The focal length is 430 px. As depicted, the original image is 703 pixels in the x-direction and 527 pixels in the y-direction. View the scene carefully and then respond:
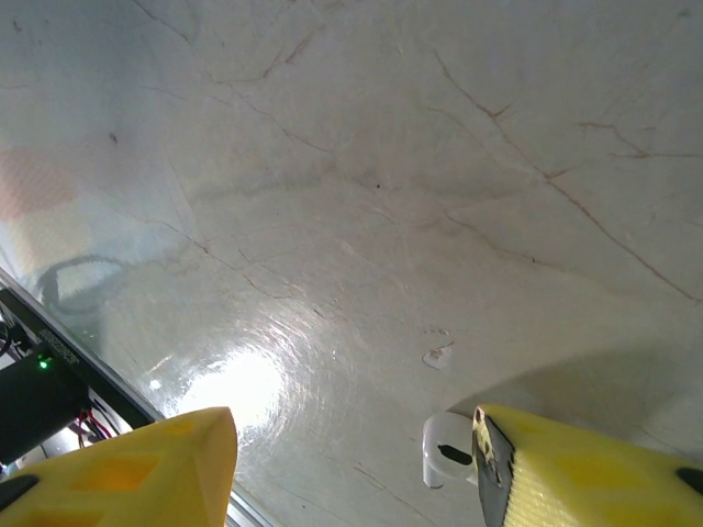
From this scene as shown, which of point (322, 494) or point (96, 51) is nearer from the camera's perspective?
point (96, 51)

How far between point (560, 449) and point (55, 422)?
348 mm

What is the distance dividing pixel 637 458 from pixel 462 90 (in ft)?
0.221

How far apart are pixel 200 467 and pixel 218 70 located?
94 mm

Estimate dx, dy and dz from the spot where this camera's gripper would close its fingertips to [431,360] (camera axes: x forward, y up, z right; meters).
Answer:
(0.020, 0.010, 0.021)

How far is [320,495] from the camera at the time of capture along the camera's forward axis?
0.184 metres

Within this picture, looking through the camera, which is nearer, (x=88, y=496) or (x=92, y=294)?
(x=88, y=496)

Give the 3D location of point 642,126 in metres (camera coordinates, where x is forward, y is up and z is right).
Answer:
(0.065, 0.021, 0.045)

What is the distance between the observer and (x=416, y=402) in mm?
123

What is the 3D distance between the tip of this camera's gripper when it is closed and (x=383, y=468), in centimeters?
6.5

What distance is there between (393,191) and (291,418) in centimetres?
11.1

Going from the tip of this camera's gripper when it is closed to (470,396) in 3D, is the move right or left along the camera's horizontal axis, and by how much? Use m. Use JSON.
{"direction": "right", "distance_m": 0.030}

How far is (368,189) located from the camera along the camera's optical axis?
0.100m

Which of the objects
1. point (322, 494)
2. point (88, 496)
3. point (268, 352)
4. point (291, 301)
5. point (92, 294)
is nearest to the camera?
point (88, 496)

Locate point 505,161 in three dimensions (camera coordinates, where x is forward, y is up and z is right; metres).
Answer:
(0.080, 0.019, 0.030)

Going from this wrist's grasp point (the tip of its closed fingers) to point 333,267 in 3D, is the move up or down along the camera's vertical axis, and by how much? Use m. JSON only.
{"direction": "up", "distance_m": 0.034}

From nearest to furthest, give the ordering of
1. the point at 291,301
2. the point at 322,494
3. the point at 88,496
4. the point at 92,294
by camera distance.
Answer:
the point at 88,496, the point at 291,301, the point at 322,494, the point at 92,294

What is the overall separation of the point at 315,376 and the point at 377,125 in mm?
88

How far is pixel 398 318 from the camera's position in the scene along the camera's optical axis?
4.43 inches

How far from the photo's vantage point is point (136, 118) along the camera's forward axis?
0.468 feet

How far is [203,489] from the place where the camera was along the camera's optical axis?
0.075 m

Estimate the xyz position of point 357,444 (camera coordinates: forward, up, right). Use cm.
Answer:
(15.0, -6.2, 0.4)

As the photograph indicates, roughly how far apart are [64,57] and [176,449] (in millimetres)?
151

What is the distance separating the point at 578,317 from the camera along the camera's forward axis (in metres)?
0.084

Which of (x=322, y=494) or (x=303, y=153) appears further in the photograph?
(x=322, y=494)

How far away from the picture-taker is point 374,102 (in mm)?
90

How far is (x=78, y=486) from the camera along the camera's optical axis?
6.3cm
